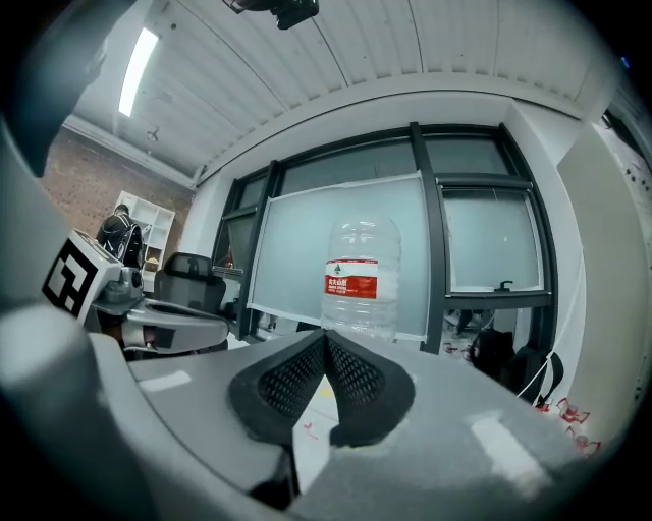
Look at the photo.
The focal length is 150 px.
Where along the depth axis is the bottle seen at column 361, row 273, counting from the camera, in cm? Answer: 38.0 cm.
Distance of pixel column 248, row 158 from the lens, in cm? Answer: 171.3 cm.
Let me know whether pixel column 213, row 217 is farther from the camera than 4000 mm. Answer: Nope.
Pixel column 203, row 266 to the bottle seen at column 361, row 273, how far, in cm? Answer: 106.6 cm.
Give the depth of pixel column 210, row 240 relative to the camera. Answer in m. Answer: 1.846 m.
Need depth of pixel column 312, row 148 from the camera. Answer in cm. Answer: 152.5 cm.
